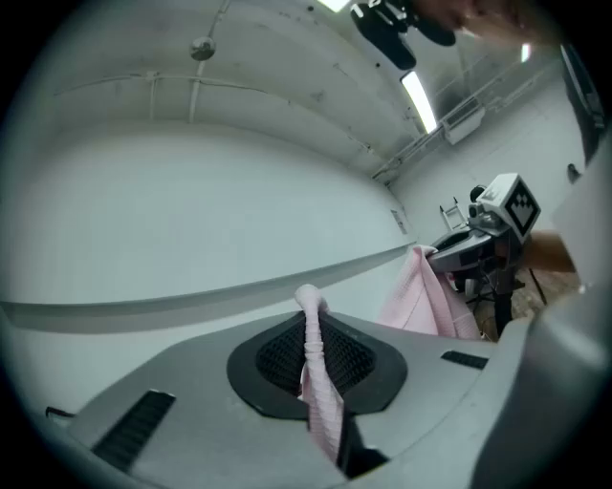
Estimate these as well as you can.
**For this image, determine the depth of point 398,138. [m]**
About 2.020 m.

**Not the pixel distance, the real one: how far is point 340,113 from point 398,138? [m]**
About 1.342 m.

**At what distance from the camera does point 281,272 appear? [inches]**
About 33.0 in.

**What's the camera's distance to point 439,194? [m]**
About 2.419 m.

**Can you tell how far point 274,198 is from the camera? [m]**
About 1.065 m.

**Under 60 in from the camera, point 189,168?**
Yes.

